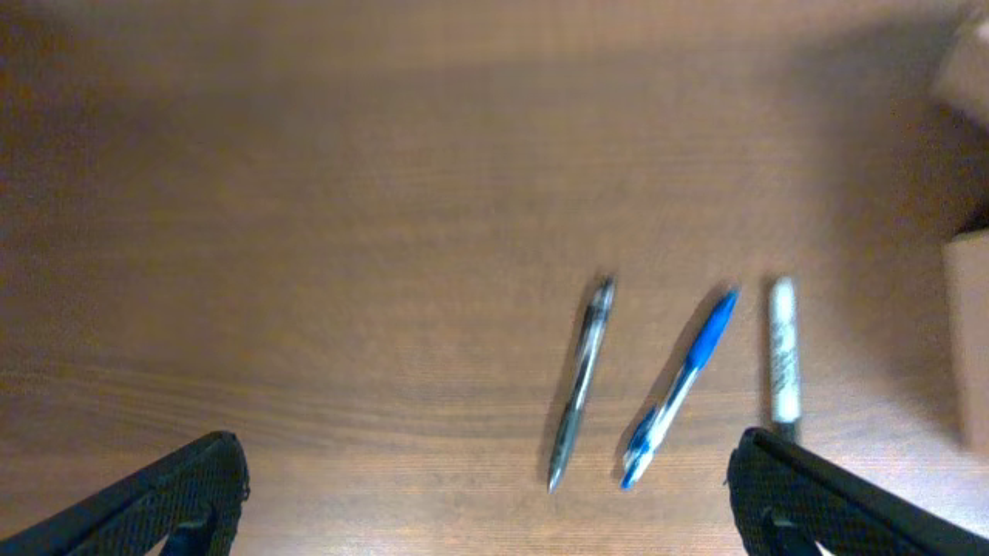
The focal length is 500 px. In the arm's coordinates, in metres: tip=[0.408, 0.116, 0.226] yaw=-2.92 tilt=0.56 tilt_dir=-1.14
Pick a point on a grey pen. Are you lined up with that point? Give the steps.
Grey pen: at (598, 308)
Going straight down, the gripper lands at: (538, 363)
Gap right in the picture ≈ 0.039 m
Gap up in the picture ≈ 0.036 m
Picture right, in the arm's axes = (cos(yaw), sin(yaw)) = (cos(-2.92), sin(-2.92)) = (-0.976, -0.220)
Picture up, in the arm's axes = (-sin(yaw), cos(yaw)) = (0.220, -0.976)
Move = gap right × picture right + gap up × picture up = 0.039 × (-0.976, -0.220) + 0.036 × (0.220, -0.976) = (-0.030, -0.044) m
Goal = tip + move = (0.408, 0.116) + (-0.030, -0.044) = (0.378, 0.072) m
Distance to move = √((-0.030)² + (-0.044)²) = 0.053 m
Lined up (within 0.02 m)? 0.053 ≥ 0.02, so no
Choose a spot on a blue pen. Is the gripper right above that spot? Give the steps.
Blue pen: at (651, 431)
Going straight down, the gripper lands at: (538, 363)
Gap right in the picture ≈ 0.071 m
Gap up in the picture ≈ -0.041 m
Picture right, in the arm's axes = (cos(yaw), sin(yaw)) = (cos(-2.92), sin(-2.92)) = (-0.976, -0.220)
Picture up, in the arm's axes = (-sin(yaw), cos(yaw)) = (0.220, -0.976)
Move = gap right × picture right + gap up × picture up = 0.071 × (-0.976, -0.220) + (-0.041) × (0.220, -0.976) = (-0.078, 0.024) m
Goal = tip + move = (0.408, 0.116) + (-0.078, 0.024) = (0.330, 0.140) m
Distance to move = √((-0.078)² + 0.024²) = 0.082 m
Lined up (within 0.02 m)? 0.082 ≥ 0.02, so no
